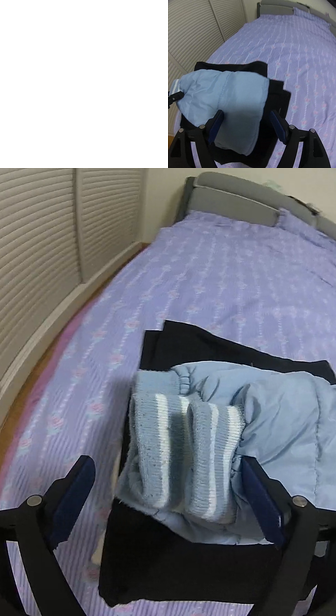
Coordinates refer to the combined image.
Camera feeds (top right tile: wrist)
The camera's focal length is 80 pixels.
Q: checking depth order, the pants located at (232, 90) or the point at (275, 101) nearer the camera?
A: The pants located at (232, 90).
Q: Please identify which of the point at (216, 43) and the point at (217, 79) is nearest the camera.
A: The point at (217, 79).
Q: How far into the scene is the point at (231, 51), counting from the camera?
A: 443 mm.
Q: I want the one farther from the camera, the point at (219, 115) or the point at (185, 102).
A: The point at (185, 102).
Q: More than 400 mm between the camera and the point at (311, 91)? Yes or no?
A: No.
